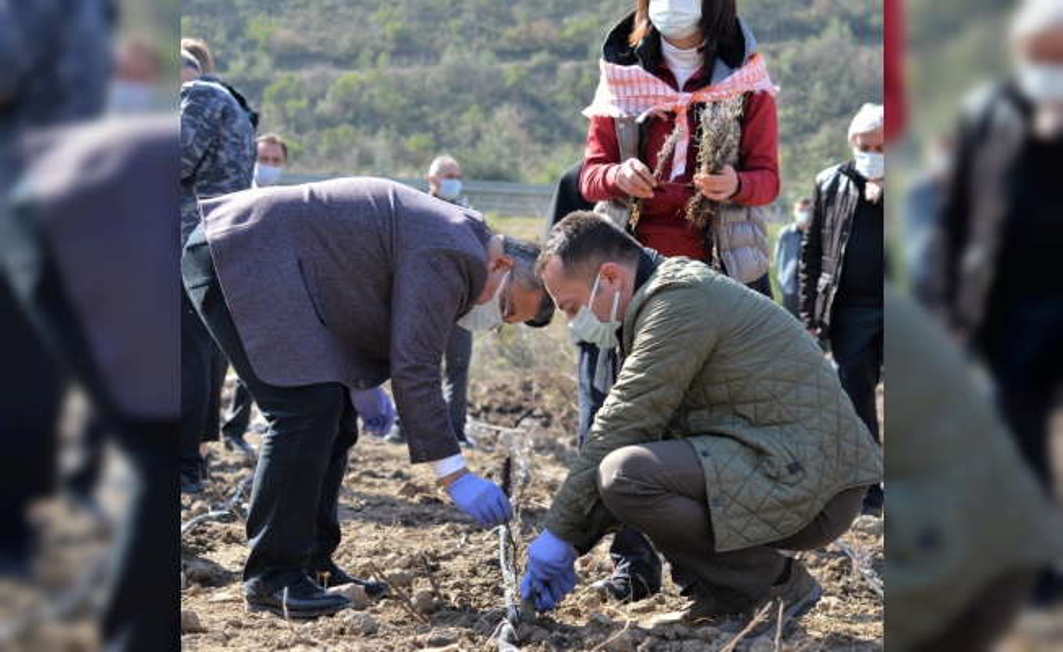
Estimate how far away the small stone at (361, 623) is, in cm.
385.9
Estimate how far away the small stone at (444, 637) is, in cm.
381.1
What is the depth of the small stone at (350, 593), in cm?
428.5
